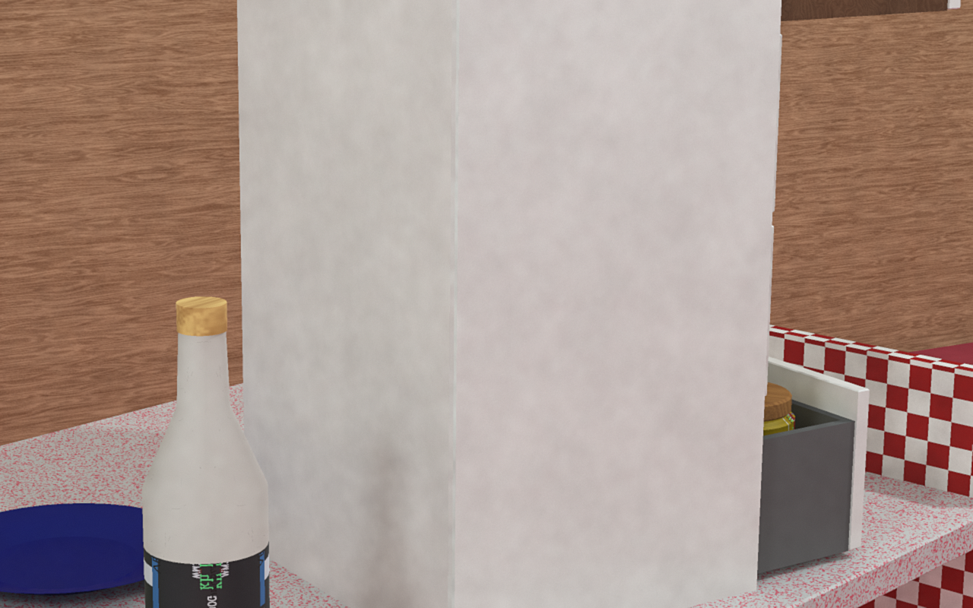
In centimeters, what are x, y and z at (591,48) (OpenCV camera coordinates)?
(7.2, -17.5, 146.7)

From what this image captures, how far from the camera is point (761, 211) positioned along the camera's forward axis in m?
1.585

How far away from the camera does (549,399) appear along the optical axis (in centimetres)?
150.8

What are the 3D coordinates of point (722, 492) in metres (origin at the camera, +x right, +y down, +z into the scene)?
(0.178, 0.143, 1.620)

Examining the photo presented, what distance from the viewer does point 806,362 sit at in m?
1.980

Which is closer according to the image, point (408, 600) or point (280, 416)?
point (408, 600)

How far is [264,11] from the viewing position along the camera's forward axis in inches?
63.49

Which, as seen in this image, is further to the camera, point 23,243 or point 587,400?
point 23,243

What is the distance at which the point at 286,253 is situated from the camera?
163.1cm

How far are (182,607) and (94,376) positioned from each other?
10.066 ft

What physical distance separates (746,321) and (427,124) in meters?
0.312

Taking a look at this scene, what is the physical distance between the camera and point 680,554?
1608 millimetres

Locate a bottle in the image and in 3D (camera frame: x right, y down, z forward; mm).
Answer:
[204,484], at (-167, 107, 1269)

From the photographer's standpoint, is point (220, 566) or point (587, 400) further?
point (587, 400)

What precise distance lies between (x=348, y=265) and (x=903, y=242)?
3916mm

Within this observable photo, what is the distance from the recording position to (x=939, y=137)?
5.291 metres

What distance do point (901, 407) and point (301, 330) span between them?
595 mm

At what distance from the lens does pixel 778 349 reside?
78.65 inches
